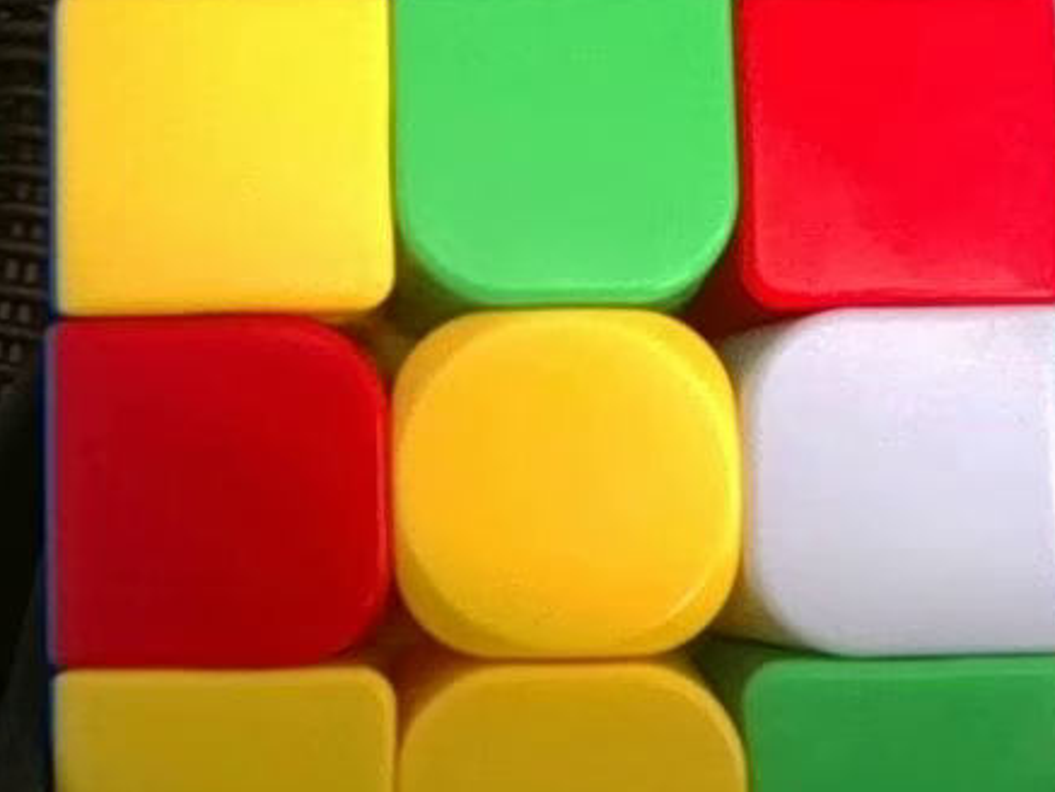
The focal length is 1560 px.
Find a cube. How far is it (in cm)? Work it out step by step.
Pixel: (566, 493)
Opposite edges: (392, 485), (742, 485)
Span in pixels = 742 - 392 = 350 px
Real span ≈ 1.8 cm
Depth = focal length * real span / span in pixels = 1560 * 1.8 / 350 = 8.0 cm
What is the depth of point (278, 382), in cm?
8.1
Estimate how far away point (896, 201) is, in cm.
8.2
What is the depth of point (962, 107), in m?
0.083
